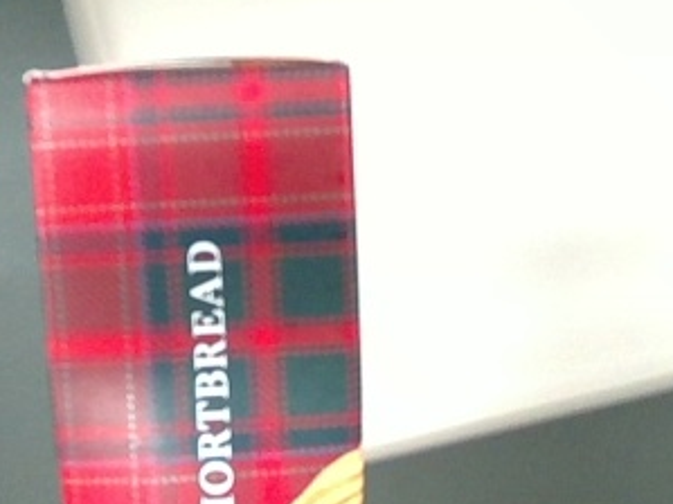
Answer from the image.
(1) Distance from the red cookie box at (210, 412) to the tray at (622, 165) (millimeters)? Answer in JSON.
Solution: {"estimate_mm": 360}
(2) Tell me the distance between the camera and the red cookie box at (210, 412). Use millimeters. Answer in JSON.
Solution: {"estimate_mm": 107}
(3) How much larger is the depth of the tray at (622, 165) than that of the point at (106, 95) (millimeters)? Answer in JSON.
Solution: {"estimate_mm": 325}
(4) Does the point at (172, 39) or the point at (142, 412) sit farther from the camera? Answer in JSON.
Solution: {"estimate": "point at (172, 39)"}
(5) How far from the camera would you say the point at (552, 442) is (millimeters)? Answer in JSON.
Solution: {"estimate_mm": 438}
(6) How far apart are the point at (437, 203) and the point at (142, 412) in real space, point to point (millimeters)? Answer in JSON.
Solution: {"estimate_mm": 324}
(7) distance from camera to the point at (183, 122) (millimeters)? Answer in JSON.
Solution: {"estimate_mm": 103}
